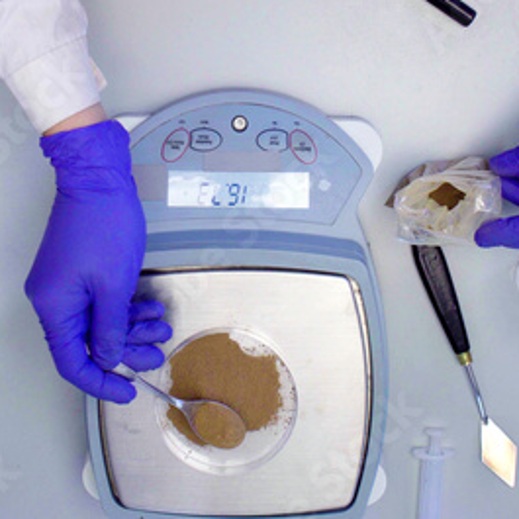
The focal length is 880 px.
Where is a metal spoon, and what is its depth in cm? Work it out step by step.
Position in the image: (200, 414)
Edges: (114, 369), (243, 437)
Size in pixels = √((243 − 114)² + (437 − 369)²) = 146 px
True size ≈ 9.7 cm
Depth = focal length × true size ÷ size in pixels = 880 × 9.7 ÷ 146 = 58.5 cm
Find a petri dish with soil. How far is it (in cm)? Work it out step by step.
Position in the image: (235, 388)
Edges: (214, 330), (243, 471)
Size in pixels = √((243 − 214)² + (471 − 330)²) = 144 px
True size ≈ 9.8 cm
Depth = focal length × true size ÷ size in pixels = 880 × 9.8 ÷ 144 = 59.9 cm
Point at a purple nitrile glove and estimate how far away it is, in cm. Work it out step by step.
Position in the image: (93, 263)
Edges: (87, 128), (100, 398)
Size in pixels = √((100 − 87)² + (398 − 128)²) = 270 px
True size ≈ 17.9 cm
Depth = focal length × true size ÷ size in pixels = 880 × 17.9 ÷ 270 = 58.3 cm
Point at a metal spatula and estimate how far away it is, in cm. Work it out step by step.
Position in the image: (461, 347)
Edges: (424, 247), (512, 486)
Size in pixels = √((512 − 424)² + (486 − 247)²) = 255 px
True size ≈ 18.3 cm
Depth = focal length × true size ÷ size in pixels = 880 × 18.3 ÷ 255 = 63.2 cm
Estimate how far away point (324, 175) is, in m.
0.619
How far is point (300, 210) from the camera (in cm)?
61.7
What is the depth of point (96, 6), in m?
0.628
